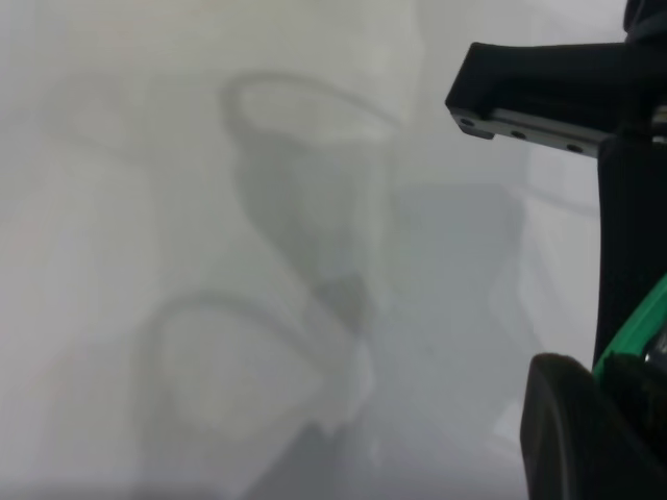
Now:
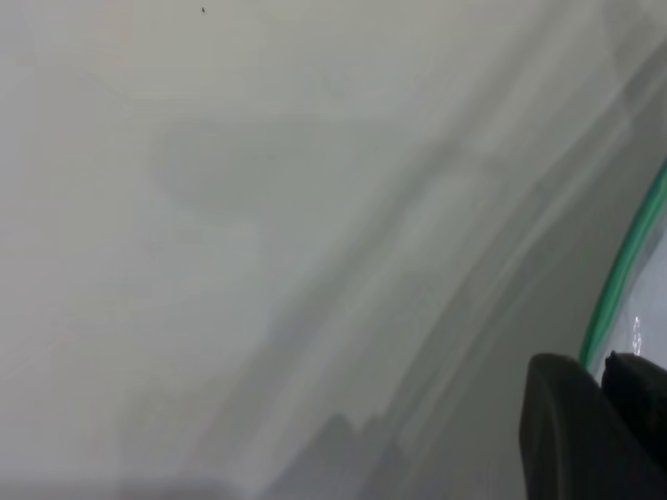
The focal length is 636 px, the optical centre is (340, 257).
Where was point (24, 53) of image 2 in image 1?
out of view
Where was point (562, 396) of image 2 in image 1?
on the gripper
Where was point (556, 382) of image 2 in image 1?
on the gripper
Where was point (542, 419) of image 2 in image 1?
on the gripper
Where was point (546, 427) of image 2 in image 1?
on the gripper
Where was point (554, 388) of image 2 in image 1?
on the gripper
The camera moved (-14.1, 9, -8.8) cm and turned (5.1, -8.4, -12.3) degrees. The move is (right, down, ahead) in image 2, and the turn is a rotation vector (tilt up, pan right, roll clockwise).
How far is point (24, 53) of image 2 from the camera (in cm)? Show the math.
In image 1: out of view, so can't triangulate
Estimated depth ≈ 19.2 cm
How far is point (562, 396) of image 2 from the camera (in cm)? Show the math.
In image 1: it moves with the camera, so can't triangulate
Estimated depth ≈ 11.3 cm
